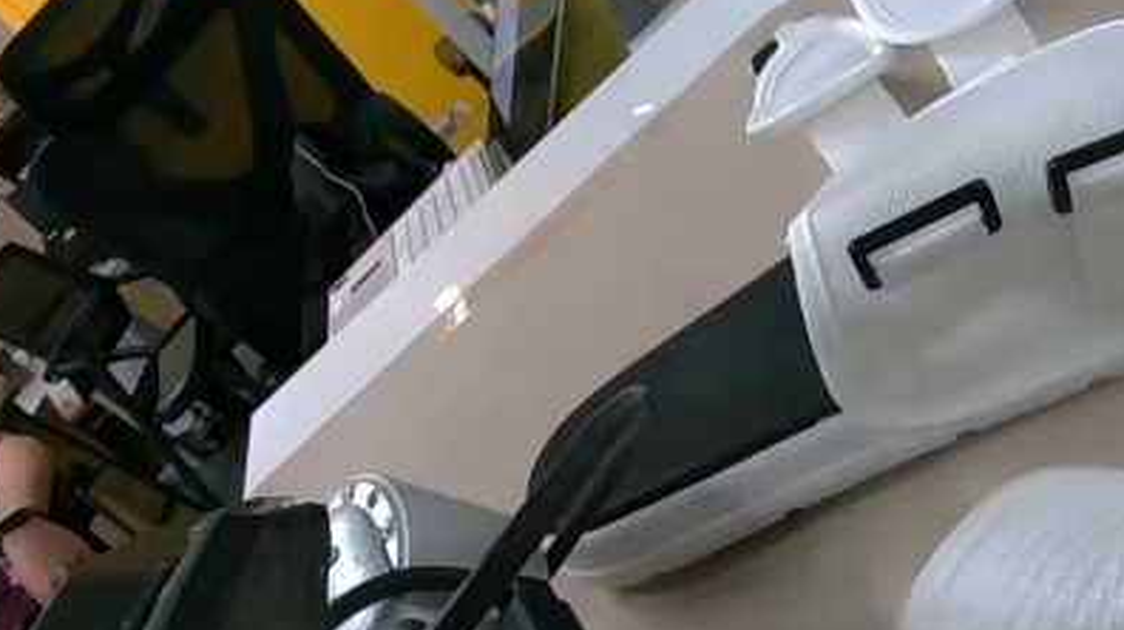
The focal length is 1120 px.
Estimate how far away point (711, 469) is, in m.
0.294
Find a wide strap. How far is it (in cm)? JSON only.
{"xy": [1077, 217], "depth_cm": 22.2}
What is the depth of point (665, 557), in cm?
30.9
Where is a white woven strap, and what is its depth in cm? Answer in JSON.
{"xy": [1062, 622], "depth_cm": 8.1}
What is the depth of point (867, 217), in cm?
23.3
